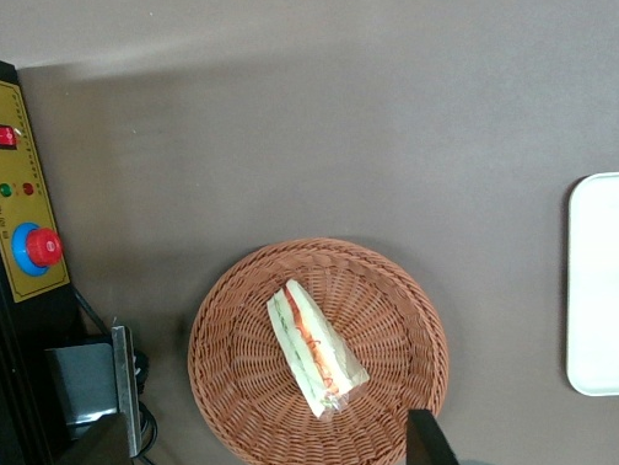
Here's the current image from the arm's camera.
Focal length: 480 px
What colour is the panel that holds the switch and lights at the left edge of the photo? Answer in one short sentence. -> The panel is yellow.
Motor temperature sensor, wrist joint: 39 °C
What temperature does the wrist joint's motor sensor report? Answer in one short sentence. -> The wrist joint's motor sensor reports 39 °C.
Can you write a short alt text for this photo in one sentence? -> A wrapped sandwich lies in a wicker basket on a grey surface, seen from above.
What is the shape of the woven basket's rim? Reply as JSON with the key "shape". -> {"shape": "round"}
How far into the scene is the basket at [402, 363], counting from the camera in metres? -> Around 0.558 meters.
